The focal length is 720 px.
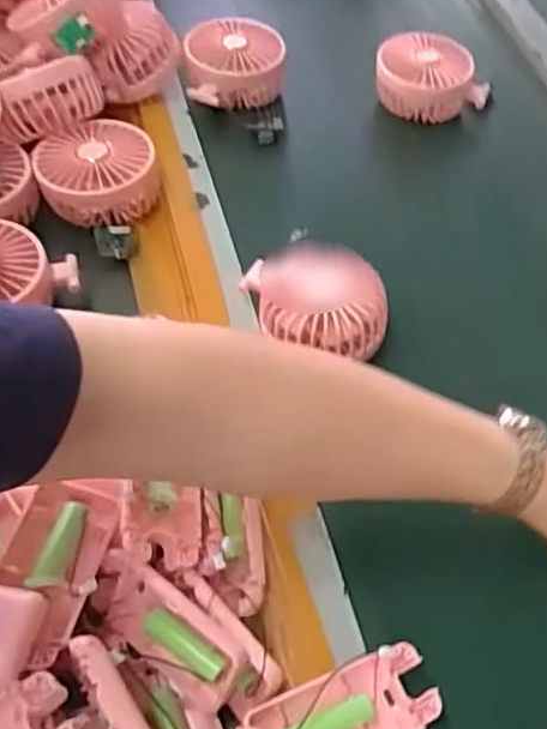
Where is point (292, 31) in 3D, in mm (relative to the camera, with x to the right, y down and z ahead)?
(30, -394, 907)

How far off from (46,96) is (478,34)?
0.476m

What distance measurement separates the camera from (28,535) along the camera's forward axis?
14.95 inches

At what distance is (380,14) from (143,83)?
1.185ft

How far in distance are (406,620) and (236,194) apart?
16.80 inches

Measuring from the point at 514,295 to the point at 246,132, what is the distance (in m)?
0.283

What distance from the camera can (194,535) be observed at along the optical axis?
404 mm

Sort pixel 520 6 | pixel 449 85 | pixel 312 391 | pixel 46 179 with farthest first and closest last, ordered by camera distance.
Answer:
pixel 520 6 → pixel 449 85 → pixel 46 179 → pixel 312 391

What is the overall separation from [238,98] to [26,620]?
19.59 inches

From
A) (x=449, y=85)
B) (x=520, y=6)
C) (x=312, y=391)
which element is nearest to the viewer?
(x=312, y=391)

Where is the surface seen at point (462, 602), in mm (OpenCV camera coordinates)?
(118, 149, 425)

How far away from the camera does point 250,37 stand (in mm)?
693

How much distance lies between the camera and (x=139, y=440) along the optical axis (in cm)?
32.0

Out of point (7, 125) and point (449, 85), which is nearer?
point (7, 125)

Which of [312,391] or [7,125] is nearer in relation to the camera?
[312,391]

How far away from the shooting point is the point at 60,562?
14.96 inches

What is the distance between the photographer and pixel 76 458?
31.6cm

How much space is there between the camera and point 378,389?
335 mm

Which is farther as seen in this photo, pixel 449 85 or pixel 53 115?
pixel 449 85

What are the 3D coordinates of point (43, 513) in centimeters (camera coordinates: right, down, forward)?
(-11.6, 7.9, 38.9)

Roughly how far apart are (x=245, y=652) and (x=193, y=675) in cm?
3.5

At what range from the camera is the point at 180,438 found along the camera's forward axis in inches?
12.73

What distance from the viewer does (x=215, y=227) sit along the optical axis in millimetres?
593
